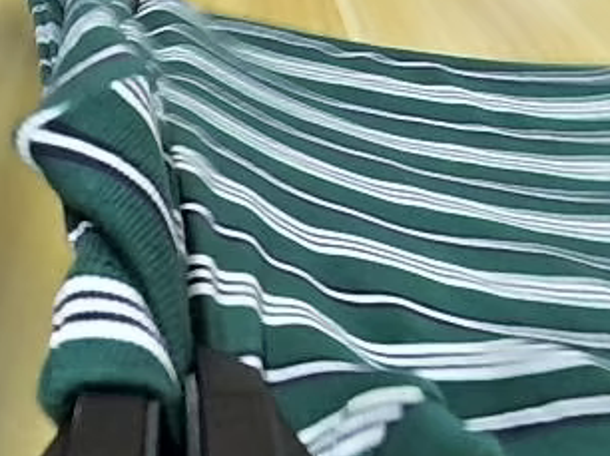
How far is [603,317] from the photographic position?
19.4 centimetres

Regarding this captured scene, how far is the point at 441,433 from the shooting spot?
134 millimetres

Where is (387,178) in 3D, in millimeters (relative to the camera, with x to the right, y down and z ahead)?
(28, -17, 226)

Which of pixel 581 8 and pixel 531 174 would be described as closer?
pixel 531 174

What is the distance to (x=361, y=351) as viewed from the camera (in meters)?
0.152

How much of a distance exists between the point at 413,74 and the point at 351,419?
20.3 centimetres

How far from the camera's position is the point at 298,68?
0.274 meters

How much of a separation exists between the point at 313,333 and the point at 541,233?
0.361 feet

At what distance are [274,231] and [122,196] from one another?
3.27 inches

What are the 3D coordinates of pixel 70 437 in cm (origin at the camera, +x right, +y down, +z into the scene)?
(-2.7, 2.4, 6.4)

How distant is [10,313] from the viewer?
148 millimetres

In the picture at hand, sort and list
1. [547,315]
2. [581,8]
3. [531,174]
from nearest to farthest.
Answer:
[547,315]
[531,174]
[581,8]

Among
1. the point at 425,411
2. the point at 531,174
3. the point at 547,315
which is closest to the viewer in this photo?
the point at 425,411

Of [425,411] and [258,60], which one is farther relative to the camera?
[258,60]

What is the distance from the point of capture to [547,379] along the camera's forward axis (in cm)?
16.2

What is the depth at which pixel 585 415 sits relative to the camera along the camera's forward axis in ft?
0.516

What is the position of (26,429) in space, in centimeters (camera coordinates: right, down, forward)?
(-6.3, 4.6, 12.6)

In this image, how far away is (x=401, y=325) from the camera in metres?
0.165

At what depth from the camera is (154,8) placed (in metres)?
0.254

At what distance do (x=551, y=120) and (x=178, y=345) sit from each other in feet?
0.807

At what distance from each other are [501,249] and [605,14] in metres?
0.320

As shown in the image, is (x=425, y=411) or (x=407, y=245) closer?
(x=425, y=411)
